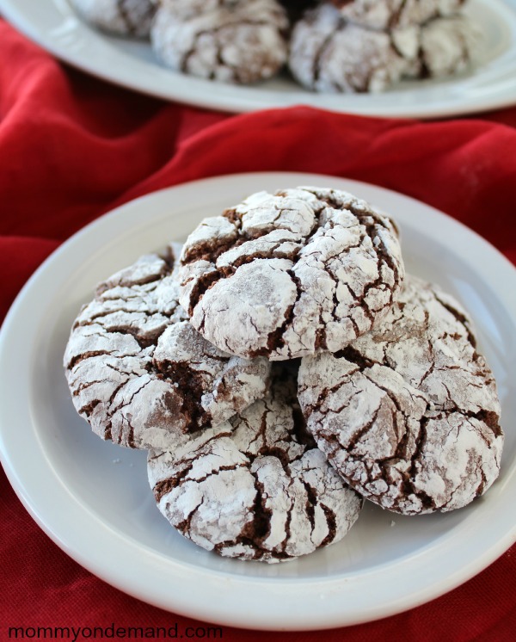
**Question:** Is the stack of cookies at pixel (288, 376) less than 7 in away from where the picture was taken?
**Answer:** no

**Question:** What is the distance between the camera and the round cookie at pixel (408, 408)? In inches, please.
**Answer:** Approximately 11.3 in.

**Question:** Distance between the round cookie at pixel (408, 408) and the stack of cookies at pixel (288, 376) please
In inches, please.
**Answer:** ~1.7 in

